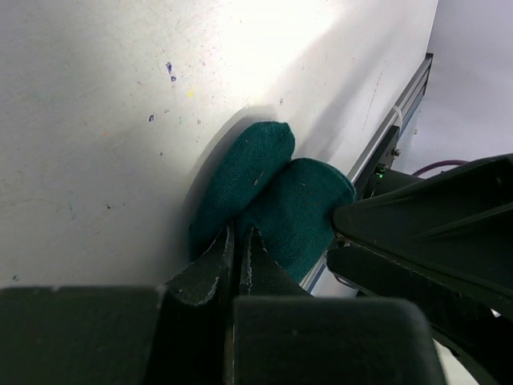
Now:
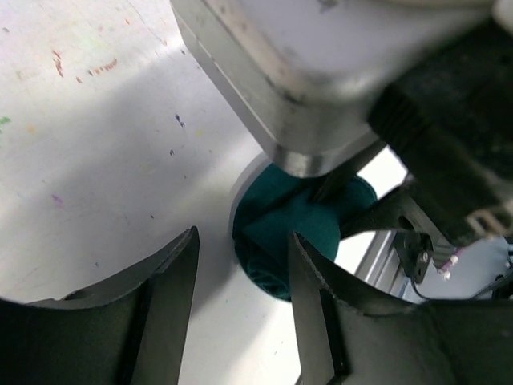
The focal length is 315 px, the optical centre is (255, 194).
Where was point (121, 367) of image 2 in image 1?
on the gripper
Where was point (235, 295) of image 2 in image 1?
hidden
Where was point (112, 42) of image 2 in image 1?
out of view
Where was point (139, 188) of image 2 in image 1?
[100, 165]
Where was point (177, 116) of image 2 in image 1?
[169, 65]
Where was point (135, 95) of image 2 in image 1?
[117, 19]
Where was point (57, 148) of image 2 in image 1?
out of view
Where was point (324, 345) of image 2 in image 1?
on the gripper
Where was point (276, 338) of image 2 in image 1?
hidden
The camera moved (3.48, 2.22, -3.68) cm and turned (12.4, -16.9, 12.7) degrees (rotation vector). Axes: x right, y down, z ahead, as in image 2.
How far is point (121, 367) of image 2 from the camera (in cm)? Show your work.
In image 1: it moves with the camera, so can't triangulate
Depth ≈ 6.8 cm
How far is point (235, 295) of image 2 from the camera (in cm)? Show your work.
In image 1: hidden, so can't triangulate
Depth ≈ 17.5 cm
